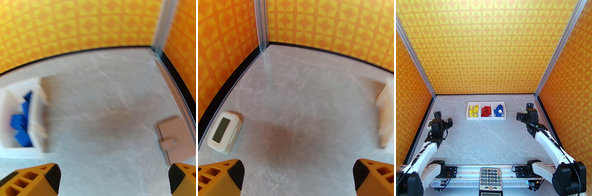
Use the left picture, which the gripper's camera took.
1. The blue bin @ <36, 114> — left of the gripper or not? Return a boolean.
true
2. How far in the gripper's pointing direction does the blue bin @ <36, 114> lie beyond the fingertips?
Approx. 5.4 inches.
